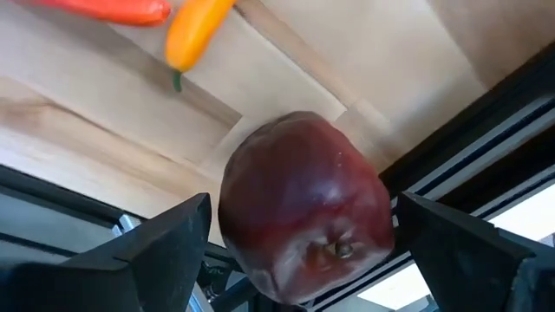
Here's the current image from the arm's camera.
[request] side-to-side offset of the dark red apple near (x=303, y=216) from fingertips
[reply] left 0.4 centimetres
